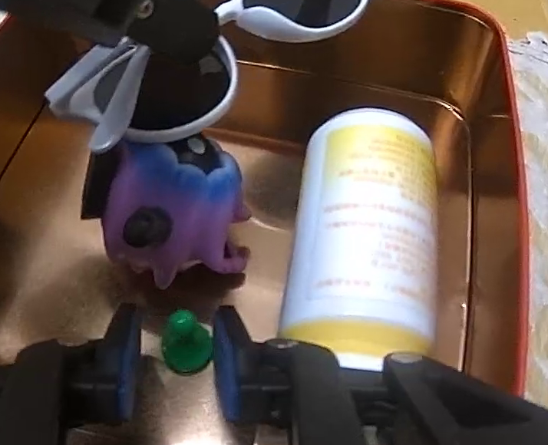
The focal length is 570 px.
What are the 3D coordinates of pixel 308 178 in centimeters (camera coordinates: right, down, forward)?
(1.1, -1.4, 17.8)

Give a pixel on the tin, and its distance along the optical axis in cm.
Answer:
(508,152), 16.7 cm

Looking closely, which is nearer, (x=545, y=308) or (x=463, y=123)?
(x=545, y=308)

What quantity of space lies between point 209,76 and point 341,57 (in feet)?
0.313

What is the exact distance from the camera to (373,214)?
158 mm

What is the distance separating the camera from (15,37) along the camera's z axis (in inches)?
7.55

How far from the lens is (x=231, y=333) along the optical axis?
0.382 feet

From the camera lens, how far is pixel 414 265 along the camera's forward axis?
0.152 metres

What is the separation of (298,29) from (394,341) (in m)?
0.100

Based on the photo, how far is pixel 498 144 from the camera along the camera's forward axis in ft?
0.589

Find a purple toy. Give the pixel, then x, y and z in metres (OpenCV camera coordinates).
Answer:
[170, 213], at (-0.029, -0.002, 0.162)

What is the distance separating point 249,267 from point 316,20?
88 millimetres

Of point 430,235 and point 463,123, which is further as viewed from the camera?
point 463,123

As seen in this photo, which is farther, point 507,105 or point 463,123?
point 463,123

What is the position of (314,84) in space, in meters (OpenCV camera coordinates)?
(0.018, -0.059, 0.240)

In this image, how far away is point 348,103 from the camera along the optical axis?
0.238 meters

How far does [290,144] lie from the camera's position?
239mm

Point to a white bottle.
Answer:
(366,229)

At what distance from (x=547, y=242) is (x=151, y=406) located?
6.43 inches

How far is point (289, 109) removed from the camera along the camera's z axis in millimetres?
241
